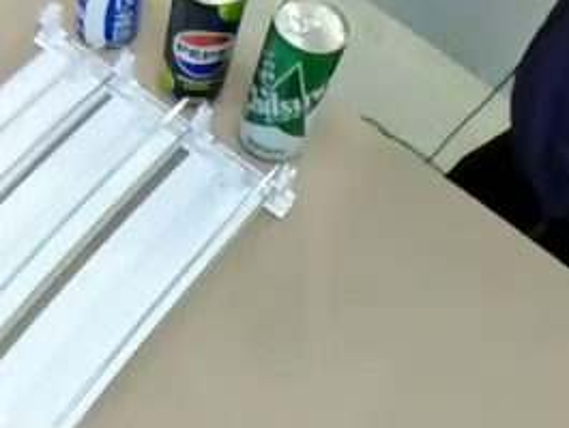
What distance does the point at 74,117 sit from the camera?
1.856ft

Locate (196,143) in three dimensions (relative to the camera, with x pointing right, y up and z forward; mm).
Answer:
(-65, 53, 572)

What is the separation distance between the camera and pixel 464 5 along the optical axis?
2.08 meters

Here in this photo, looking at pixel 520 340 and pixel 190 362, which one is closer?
pixel 190 362

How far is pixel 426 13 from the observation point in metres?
2.02

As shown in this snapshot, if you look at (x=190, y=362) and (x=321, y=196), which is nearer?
(x=190, y=362)

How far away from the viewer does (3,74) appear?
578 millimetres

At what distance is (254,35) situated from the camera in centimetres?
65.7

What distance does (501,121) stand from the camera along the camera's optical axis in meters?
1.90

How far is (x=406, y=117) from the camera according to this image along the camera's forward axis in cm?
182.8

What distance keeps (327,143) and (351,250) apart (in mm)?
94

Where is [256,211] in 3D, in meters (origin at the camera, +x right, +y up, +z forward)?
(-0.020, 0.002, 0.564)

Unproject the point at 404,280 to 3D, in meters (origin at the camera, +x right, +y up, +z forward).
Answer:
(0.088, -0.048, 0.565)

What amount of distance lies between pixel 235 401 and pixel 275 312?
2.74 inches

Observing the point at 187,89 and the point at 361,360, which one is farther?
the point at 187,89

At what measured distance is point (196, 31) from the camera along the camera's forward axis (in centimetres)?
52.8

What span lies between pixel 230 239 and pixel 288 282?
5.1 centimetres

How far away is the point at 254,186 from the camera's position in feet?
1.85

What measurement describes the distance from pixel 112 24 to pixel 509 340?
1.275 ft

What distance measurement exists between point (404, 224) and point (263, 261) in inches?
4.59

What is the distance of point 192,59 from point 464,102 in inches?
57.04
